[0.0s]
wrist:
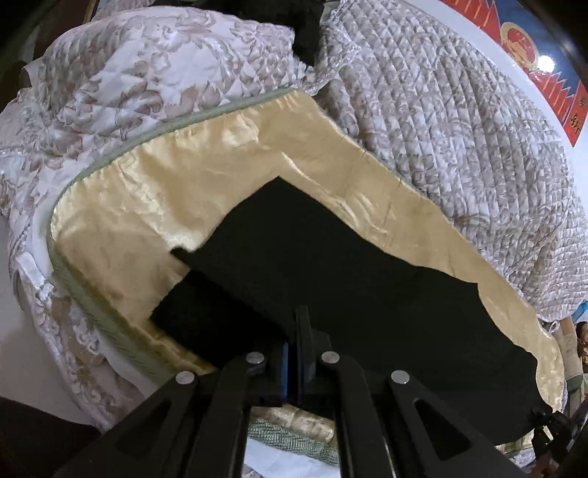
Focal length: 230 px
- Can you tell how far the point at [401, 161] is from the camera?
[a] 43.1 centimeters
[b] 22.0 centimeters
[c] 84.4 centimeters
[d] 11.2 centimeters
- [a] 43.1 centimeters
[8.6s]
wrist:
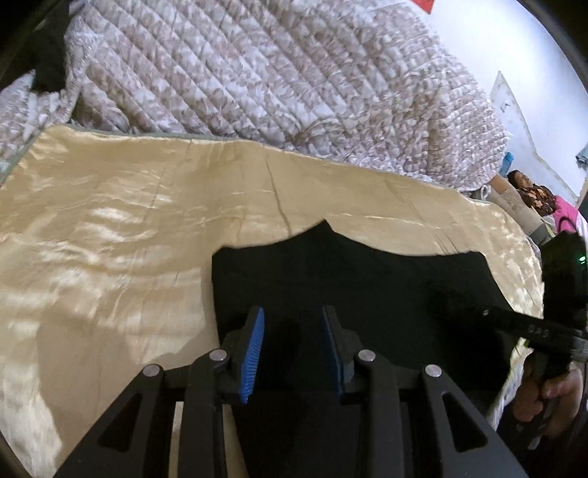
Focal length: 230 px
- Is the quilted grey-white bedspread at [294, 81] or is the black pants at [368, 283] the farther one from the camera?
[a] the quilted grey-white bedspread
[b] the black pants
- [a] the quilted grey-white bedspread
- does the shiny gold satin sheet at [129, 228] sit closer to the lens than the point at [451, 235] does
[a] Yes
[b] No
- [a] Yes
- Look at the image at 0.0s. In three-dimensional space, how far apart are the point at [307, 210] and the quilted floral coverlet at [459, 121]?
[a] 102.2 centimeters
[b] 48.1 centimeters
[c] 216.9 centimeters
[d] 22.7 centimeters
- [b] 48.1 centimeters
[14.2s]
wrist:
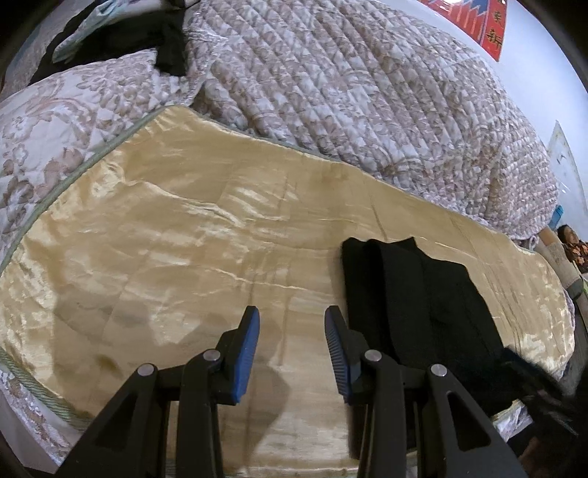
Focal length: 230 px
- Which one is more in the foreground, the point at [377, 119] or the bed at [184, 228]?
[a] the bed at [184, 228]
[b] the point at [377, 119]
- [a] the bed at [184, 228]
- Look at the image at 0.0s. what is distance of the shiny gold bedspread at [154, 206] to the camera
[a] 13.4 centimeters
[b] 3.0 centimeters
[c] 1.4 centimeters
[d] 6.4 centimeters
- [a] 13.4 centimeters
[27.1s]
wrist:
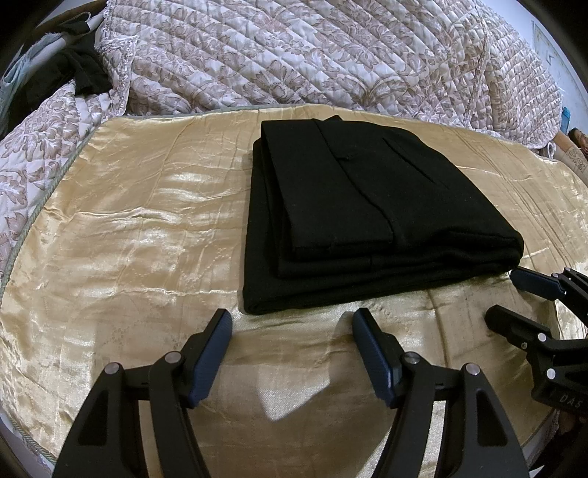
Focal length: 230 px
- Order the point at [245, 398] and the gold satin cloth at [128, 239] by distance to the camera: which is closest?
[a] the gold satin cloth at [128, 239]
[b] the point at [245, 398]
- [b] the point at [245, 398]
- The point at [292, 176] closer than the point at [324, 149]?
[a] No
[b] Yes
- [b] Yes
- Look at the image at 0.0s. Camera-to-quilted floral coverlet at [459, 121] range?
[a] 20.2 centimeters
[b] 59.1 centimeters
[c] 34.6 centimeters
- [c] 34.6 centimeters
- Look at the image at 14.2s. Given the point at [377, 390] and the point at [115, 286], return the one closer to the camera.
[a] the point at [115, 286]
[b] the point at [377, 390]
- [b] the point at [377, 390]
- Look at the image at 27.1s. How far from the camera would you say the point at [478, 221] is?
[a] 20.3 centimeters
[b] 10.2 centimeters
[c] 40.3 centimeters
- [b] 10.2 centimeters
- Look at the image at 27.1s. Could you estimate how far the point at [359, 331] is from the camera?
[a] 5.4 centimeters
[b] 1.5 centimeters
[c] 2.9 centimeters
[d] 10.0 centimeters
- [d] 10.0 centimeters
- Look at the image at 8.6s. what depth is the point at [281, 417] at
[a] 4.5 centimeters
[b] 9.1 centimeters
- [b] 9.1 centimeters
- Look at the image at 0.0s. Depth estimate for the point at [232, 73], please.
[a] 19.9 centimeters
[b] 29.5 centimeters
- [a] 19.9 centimeters
